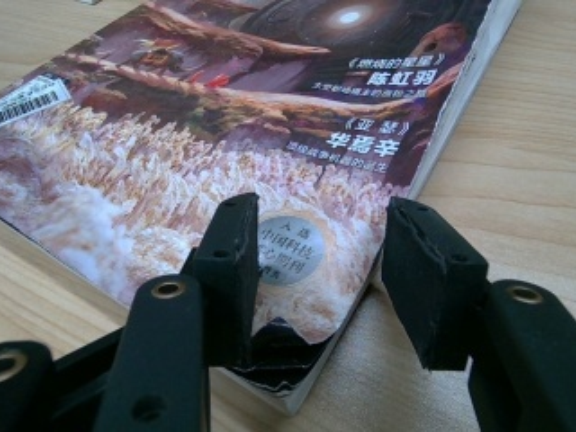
The image puts the magazine near (180, 135) at a depth of 14.7 centimetres.
The distance from the camera to the spot at (8, 319) is 11.8 centimetres.
Of the spot at (110, 348) and the spot at (202, 144), the one with the larger depth is the spot at (202, 144).
